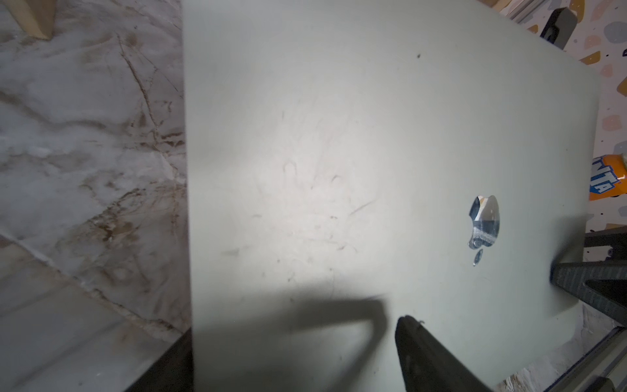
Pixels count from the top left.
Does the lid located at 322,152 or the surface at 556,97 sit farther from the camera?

the surface at 556,97

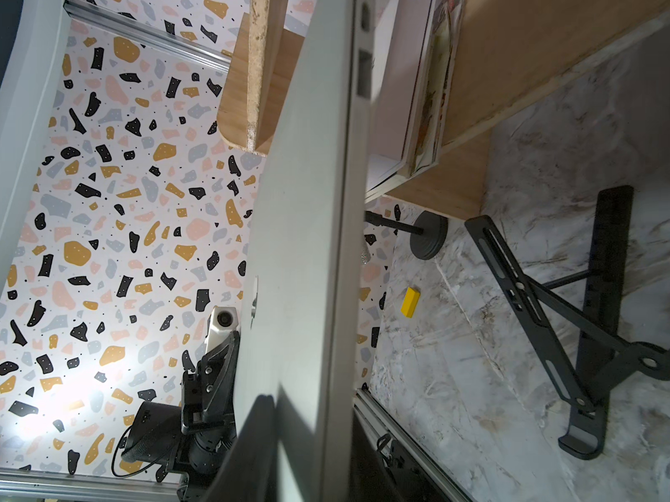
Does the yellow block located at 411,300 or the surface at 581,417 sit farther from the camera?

the yellow block located at 411,300

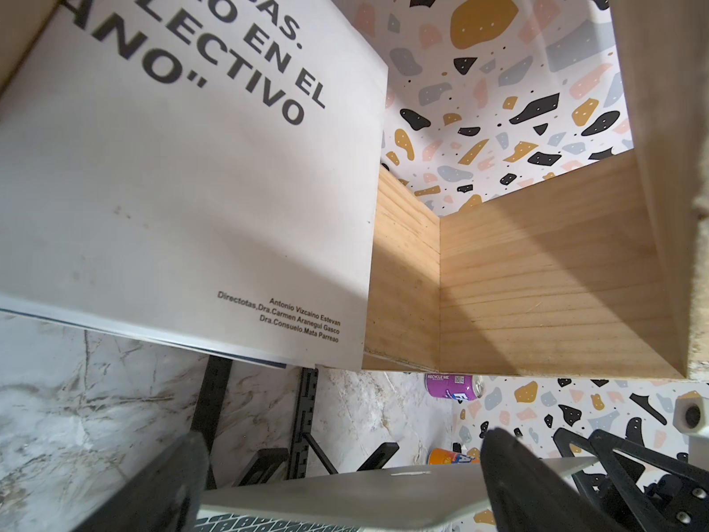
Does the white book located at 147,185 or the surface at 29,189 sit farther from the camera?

the white book located at 147,185

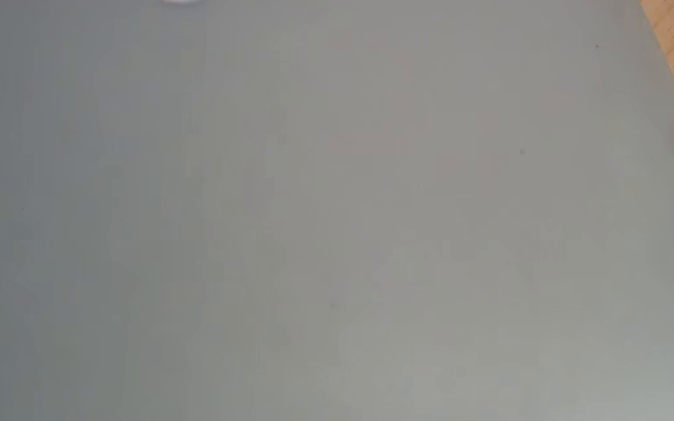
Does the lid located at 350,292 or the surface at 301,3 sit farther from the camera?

the surface at 301,3

